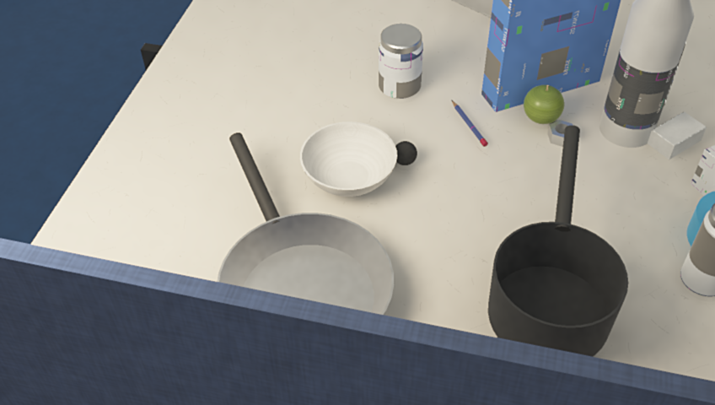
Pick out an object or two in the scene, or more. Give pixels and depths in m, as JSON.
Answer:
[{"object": "pot", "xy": [557, 277], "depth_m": 1.157}, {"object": "nut", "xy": [555, 131], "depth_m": 1.334}]

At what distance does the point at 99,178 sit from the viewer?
1306 mm

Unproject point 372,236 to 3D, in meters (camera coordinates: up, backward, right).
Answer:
(-0.048, -1.159, 0.021)

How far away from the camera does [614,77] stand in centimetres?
128.3

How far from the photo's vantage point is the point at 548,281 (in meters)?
1.152

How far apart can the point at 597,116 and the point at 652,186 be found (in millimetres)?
170

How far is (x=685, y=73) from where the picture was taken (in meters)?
1.459

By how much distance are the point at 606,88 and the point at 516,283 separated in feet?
1.554

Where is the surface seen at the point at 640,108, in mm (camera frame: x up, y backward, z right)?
(146, -1273, 439)

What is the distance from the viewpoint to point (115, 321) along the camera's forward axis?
0.770 m

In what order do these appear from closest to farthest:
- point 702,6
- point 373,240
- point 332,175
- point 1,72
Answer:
point 373,240 < point 332,175 < point 702,6 < point 1,72

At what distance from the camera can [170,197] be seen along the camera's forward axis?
1276 mm

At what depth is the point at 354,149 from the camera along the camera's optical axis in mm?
1324

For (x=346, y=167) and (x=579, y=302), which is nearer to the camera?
(x=579, y=302)

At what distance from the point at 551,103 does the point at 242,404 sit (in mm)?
755

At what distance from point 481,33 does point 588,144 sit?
33.7 centimetres

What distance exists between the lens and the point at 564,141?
118.2 centimetres

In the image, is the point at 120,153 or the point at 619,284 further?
the point at 120,153
